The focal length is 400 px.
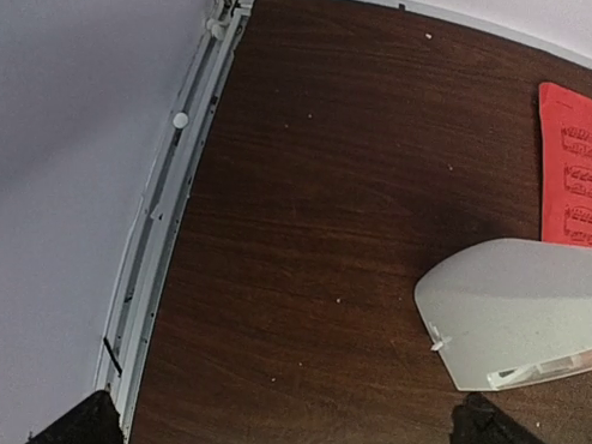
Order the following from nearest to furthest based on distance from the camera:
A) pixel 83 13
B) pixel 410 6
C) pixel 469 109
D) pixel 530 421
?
pixel 83 13, pixel 530 421, pixel 469 109, pixel 410 6

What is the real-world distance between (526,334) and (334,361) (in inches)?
6.58

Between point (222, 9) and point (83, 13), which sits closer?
point (83, 13)

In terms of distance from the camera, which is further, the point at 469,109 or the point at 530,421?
the point at 469,109

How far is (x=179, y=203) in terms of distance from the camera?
366 millimetres

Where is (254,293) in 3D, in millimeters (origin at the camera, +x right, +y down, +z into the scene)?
(-35, 61, 338)

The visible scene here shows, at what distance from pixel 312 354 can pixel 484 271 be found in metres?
0.156

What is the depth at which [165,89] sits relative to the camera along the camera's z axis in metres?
0.406

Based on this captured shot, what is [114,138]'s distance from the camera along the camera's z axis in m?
0.331

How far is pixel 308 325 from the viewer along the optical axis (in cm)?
33.1

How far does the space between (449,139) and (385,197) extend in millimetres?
92

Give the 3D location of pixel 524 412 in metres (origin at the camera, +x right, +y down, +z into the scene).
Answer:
(0.211, 0.176, 0.304)

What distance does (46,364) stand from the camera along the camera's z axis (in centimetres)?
27.7

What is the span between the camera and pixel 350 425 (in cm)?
30.9

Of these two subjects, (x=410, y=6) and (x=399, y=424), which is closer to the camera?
(x=399, y=424)

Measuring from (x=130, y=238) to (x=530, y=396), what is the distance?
42.5 centimetres

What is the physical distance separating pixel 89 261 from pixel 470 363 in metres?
0.330

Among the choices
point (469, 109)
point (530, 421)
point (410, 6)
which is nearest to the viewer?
point (530, 421)

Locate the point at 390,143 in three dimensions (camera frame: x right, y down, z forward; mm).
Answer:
(89, -74, 369)

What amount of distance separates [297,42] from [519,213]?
0.286 m

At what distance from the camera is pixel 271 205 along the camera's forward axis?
0.356 m

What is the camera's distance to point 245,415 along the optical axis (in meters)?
0.312

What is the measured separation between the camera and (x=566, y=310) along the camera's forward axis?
0.162 m
